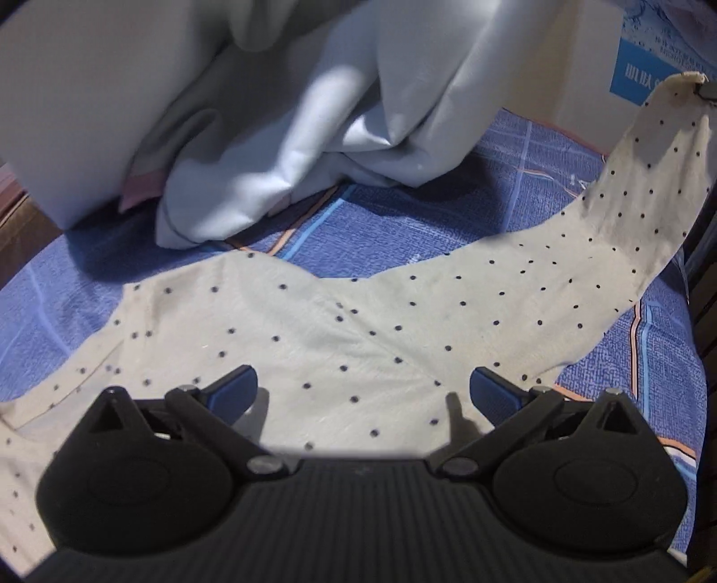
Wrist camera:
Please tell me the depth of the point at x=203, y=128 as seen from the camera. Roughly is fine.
26 cm.
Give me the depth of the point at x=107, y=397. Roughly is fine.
7 cm.
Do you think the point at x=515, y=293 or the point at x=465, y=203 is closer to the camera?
The point at x=515, y=293.
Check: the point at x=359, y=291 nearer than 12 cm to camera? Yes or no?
No.
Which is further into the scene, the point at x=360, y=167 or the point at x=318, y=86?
The point at x=360, y=167.
